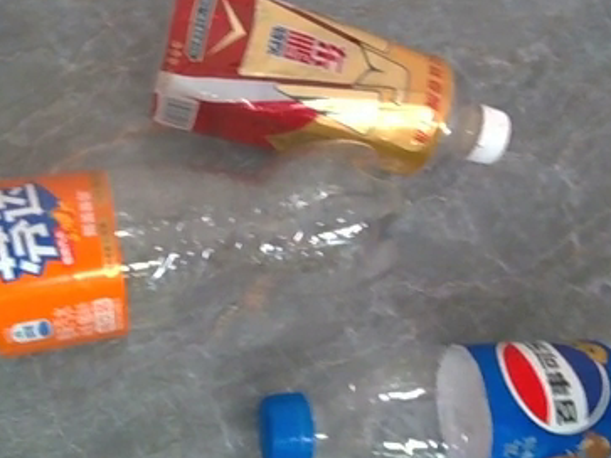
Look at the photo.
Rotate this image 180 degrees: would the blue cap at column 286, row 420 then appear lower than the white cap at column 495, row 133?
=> No.
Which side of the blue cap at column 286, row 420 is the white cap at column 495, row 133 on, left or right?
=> Right.
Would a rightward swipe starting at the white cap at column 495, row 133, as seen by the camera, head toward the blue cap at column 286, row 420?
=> No.
